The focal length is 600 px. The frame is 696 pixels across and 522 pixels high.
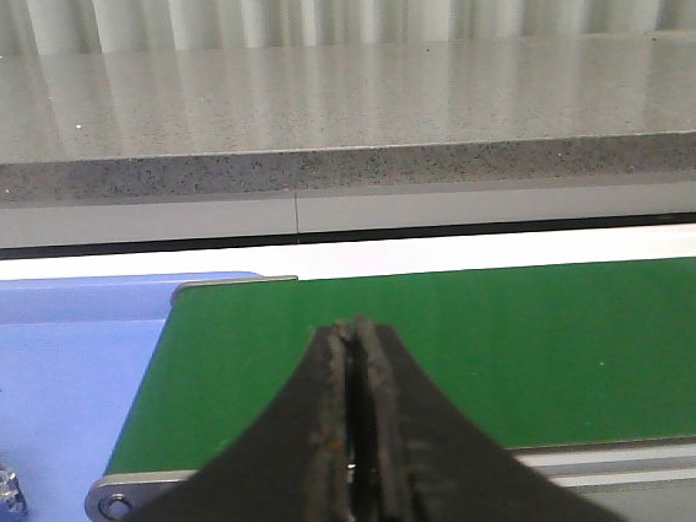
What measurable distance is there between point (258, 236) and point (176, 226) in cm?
7.9

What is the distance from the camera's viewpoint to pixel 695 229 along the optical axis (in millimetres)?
550

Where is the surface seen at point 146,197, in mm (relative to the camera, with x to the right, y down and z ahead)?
(-186, -59, 556)

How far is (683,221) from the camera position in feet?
1.959

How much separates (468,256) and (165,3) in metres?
0.732

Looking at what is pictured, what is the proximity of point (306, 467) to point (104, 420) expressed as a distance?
1.154 ft

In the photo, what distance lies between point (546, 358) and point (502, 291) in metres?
0.063

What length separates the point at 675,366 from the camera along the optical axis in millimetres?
296

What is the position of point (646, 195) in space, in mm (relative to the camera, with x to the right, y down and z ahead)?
(289, -63, 584)

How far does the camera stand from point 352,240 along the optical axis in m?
0.594

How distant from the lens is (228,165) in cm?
54.1

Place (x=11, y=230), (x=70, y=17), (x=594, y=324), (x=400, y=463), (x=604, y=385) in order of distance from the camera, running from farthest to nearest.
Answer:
(x=70, y=17)
(x=11, y=230)
(x=594, y=324)
(x=604, y=385)
(x=400, y=463)

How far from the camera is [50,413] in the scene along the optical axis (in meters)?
0.386

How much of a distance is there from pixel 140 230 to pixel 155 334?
0.537 feet

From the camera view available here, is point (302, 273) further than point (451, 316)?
Yes

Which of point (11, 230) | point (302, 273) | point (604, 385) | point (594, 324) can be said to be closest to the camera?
point (604, 385)

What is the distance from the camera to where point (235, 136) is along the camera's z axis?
1.891ft

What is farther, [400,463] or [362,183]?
[362,183]

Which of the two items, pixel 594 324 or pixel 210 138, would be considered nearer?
pixel 594 324

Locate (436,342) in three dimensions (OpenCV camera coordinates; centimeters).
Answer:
(4.7, 4.3, 32.1)

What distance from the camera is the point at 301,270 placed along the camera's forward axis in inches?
20.98

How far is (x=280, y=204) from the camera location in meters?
0.571

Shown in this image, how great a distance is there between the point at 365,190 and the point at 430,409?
19.24 inches
